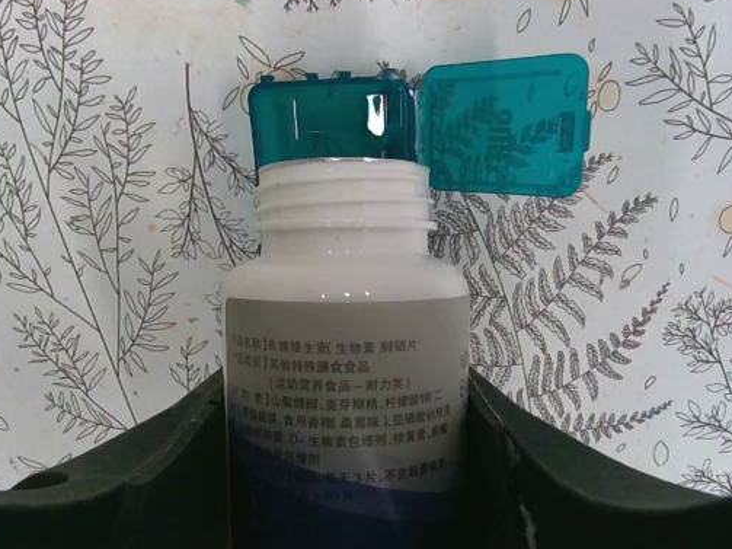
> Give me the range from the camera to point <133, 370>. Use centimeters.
17.5 centimeters
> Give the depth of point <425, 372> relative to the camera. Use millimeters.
100 millimeters
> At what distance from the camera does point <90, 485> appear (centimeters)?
6.9 centimeters
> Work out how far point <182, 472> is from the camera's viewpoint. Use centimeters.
8.7 centimeters
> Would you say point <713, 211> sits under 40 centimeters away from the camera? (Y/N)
Y
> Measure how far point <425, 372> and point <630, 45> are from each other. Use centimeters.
11.6 centimeters
